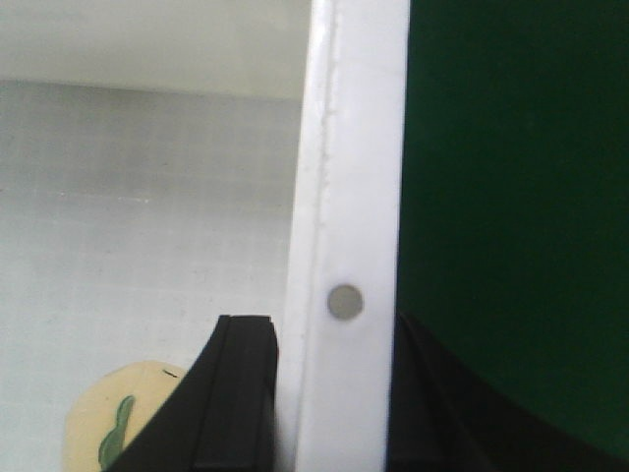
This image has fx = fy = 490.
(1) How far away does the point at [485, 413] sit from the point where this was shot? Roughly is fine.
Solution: 8 cm
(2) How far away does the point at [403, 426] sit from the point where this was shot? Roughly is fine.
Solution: 8 cm
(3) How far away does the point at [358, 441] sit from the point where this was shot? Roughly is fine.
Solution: 8 cm
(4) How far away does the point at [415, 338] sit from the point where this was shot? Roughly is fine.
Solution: 10 cm
